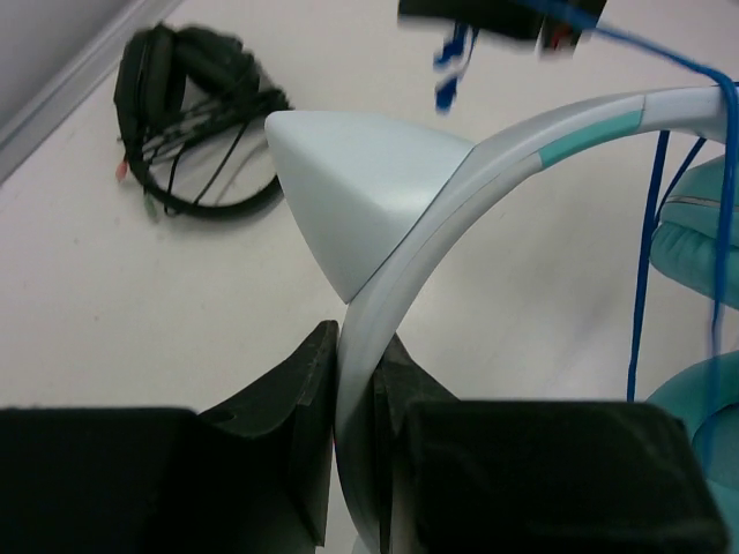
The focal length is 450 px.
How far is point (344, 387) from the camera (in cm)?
10.8
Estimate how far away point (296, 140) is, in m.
0.113
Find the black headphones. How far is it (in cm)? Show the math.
Position in the image: (163, 57)
Edge pixels: (190, 214), (210, 30)
Apparent size = √((210 − 190)² + (214 − 30)²) = 185 px
Physical size ≈ 16.6 cm
Distance from the camera = focal length × physical size / apparent size = 450 × 16.6 / 185 = 40.4 cm
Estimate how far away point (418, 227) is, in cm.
10.1
